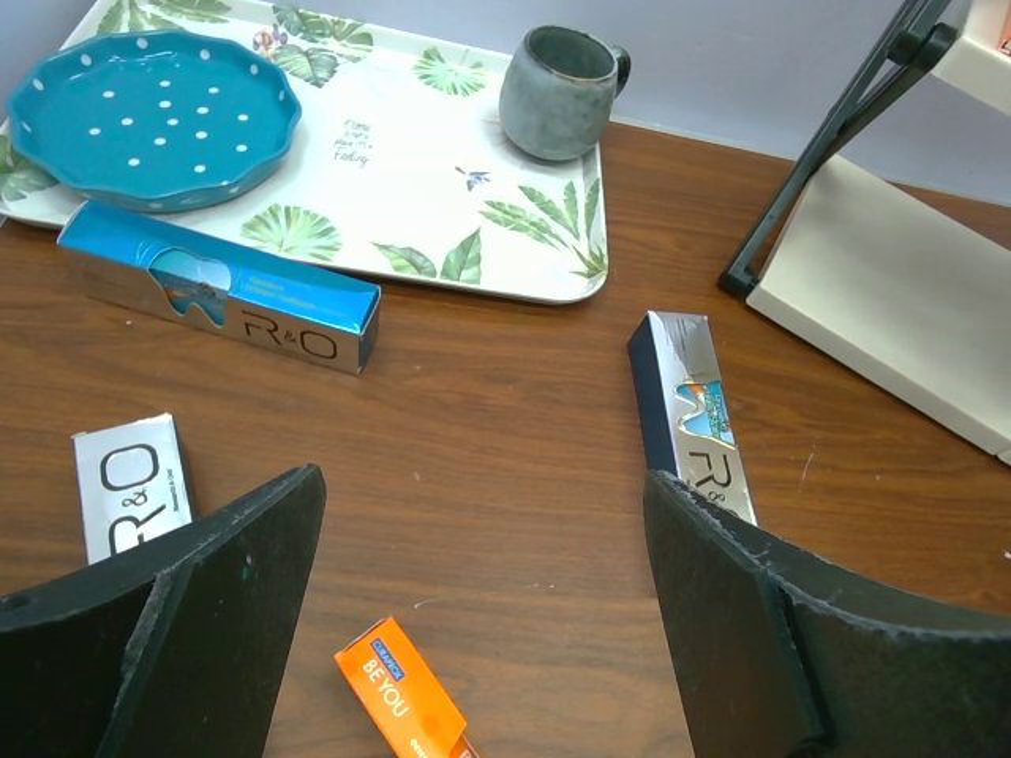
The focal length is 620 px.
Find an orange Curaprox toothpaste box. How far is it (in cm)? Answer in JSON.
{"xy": [422, 725], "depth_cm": 28.0}
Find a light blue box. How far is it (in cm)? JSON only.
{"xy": [146, 264], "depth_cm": 36.4}
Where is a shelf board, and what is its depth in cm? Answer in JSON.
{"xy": [973, 67], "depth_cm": 33.2}
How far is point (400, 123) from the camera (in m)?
0.538
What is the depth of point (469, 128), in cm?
55.5
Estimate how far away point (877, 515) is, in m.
0.438
